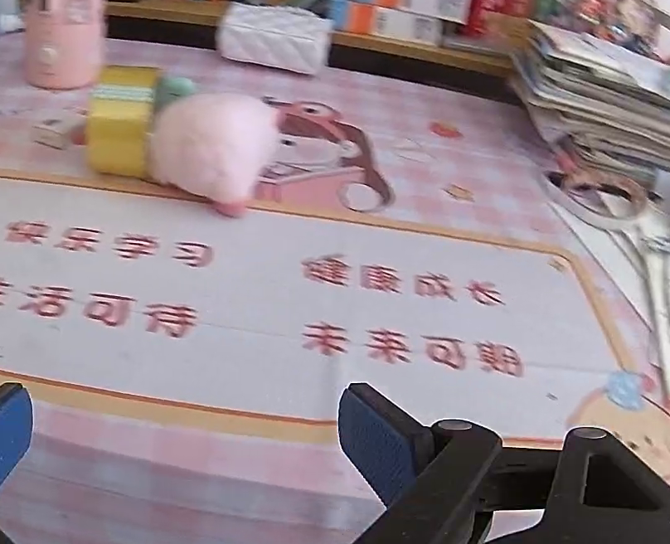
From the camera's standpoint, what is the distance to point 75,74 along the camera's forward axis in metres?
0.547

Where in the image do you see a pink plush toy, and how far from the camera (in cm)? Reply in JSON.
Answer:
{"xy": [215, 148], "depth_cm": 38.7}

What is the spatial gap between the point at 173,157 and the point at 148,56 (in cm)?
33.2

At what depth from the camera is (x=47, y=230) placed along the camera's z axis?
368 mm

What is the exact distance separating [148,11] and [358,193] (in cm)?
43.1

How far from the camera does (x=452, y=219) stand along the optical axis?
48.3 cm

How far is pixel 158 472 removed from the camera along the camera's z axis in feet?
0.845

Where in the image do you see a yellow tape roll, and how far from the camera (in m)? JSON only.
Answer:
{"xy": [123, 119], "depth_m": 0.388}

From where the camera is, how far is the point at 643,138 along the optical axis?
57.9 centimetres

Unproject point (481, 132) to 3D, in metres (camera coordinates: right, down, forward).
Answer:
(0.162, -0.146, 0.646)

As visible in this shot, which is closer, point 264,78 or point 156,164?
point 156,164

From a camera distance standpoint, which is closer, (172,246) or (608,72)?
(172,246)

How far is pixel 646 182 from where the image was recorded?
602 mm

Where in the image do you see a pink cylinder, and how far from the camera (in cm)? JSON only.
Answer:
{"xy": [65, 4], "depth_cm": 49.8}

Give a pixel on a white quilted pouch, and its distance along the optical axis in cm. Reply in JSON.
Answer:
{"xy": [273, 37], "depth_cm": 64.4}

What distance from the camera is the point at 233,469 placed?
0.264m

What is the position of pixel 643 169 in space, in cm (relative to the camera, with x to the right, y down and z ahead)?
(33.6, -10.2, 59.8)

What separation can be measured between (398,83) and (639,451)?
53.1 cm

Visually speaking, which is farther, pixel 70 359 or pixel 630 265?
pixel 630 265

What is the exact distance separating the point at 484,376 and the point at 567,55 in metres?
0.363

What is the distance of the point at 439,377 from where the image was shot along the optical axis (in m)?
0.339
